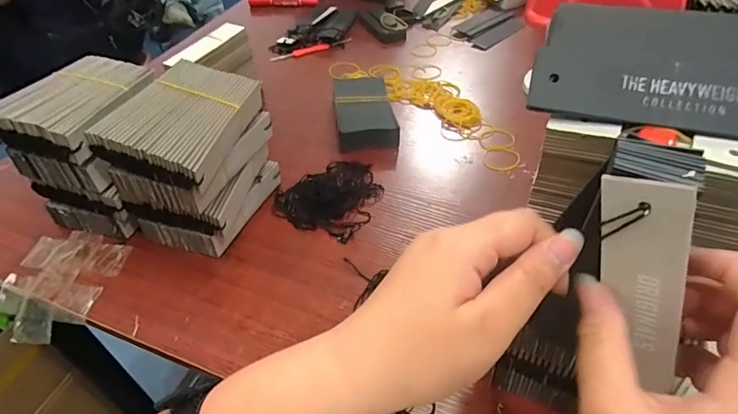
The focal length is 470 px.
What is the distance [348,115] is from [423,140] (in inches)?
4.10

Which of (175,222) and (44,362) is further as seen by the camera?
(44,362)

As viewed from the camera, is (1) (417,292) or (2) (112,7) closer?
(1) (417,292)

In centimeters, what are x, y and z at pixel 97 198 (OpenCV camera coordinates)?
(-27.5, -0.9, 47.2)

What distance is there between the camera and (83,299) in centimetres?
45.9

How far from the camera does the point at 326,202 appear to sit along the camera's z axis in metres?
0.538

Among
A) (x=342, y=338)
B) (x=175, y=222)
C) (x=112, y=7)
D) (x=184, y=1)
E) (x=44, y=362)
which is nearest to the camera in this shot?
(x=342, y=338)

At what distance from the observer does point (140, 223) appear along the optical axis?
1.612 ft

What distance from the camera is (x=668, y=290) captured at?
0.194 metres

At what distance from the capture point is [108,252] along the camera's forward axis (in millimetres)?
496

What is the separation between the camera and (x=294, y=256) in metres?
0.495

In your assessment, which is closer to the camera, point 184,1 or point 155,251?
point 155,251

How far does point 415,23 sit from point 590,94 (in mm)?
716

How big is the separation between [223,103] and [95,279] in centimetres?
22.5

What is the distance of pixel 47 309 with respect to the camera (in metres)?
0.457

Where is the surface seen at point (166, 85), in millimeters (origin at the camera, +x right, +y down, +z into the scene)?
(-194, -116, 448)

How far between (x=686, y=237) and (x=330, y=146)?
1.610 ft

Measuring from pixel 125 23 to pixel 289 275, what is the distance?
4.630ft

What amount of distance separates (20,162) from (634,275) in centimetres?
52.2

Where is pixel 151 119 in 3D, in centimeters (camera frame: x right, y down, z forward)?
(-19.4, -7.8, 41.7)

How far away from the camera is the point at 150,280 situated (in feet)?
1.548

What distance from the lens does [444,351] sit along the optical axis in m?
0.194

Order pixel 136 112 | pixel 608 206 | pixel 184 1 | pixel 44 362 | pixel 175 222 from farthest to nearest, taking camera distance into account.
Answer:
1. pixel 184 1
2. pixel 44 362
3. pixel 175 222
4. pixel 136 112
5. pixel 608 206
